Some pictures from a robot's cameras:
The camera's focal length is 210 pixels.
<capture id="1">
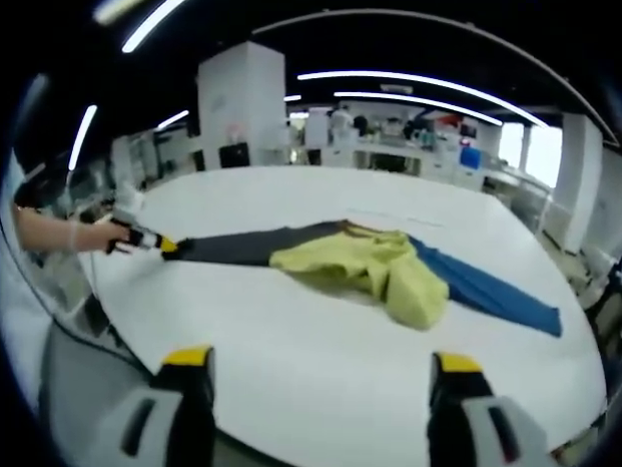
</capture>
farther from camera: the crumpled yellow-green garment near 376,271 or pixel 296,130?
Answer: Pixel 296,130
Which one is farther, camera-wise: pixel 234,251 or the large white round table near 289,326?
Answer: Pixel 234,251
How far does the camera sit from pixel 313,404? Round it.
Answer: 16 cm
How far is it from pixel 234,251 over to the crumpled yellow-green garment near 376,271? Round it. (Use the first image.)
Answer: 29 cm
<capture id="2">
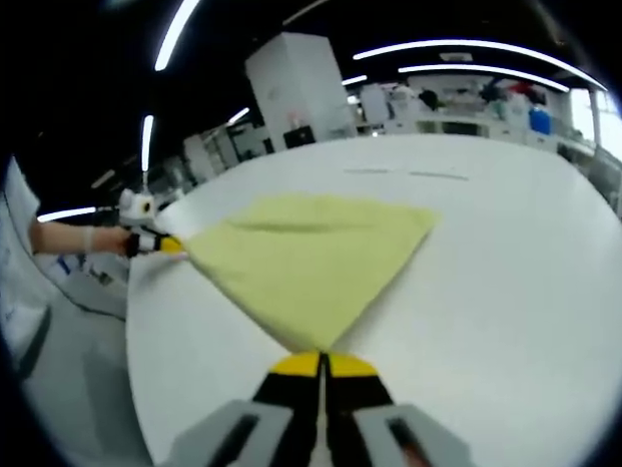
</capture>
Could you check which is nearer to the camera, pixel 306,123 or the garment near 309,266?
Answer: The garment near 309,266
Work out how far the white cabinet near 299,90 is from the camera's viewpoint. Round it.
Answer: 233 cm
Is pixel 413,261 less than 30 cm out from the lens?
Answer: Yes
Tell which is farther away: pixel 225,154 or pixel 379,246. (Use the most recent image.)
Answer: Pixel 225,154
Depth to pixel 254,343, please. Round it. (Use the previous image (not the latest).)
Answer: 24 cm
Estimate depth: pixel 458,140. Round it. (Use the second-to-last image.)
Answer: 185 cm
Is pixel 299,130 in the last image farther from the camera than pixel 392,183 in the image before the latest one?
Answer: Yes
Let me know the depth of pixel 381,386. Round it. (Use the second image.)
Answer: 7 cm
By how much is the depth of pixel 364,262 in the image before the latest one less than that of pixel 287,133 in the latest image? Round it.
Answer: 228 cm
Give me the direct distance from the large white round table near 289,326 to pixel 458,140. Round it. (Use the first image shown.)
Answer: 266 cm
